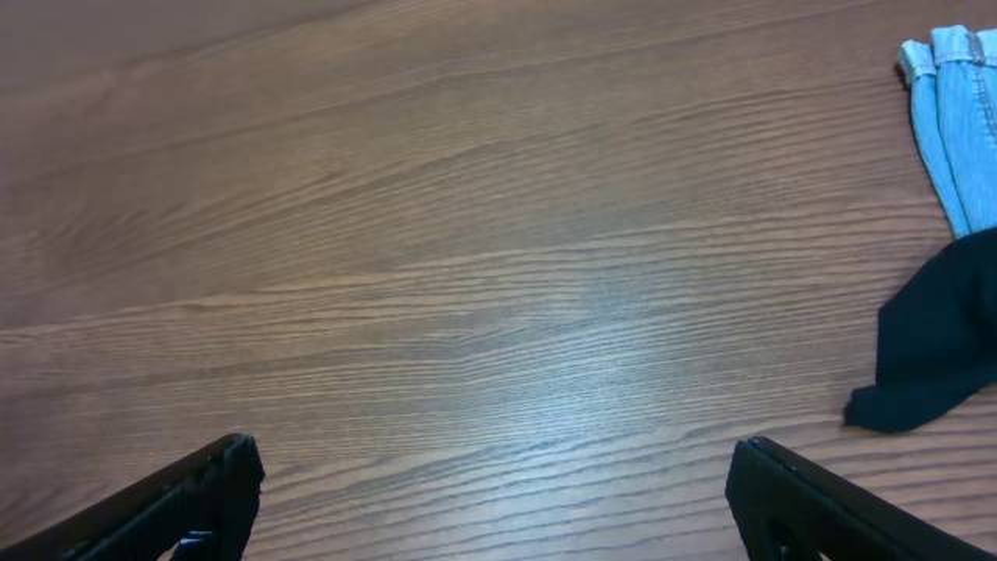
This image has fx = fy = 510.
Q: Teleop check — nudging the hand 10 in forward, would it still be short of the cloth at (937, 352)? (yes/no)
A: no
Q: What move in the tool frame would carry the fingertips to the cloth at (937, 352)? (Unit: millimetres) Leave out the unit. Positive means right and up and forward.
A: (295, -113, 215)
